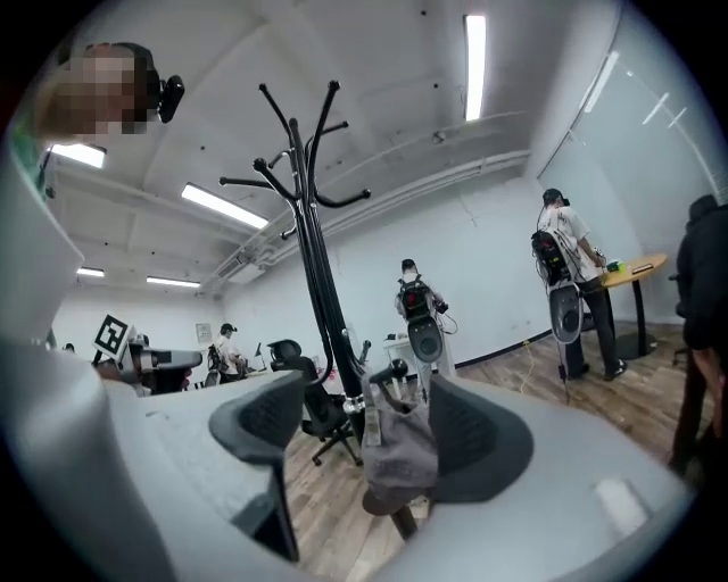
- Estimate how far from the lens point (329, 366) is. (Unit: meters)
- around 0.273 meters
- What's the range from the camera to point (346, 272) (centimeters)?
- around 321.5 centimeters
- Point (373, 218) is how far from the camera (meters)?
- around 3.082 meters
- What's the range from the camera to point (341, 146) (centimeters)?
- around 233.9 centimeters
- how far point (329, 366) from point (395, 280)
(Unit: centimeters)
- around 266.3 centimeters
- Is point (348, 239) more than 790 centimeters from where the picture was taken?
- no
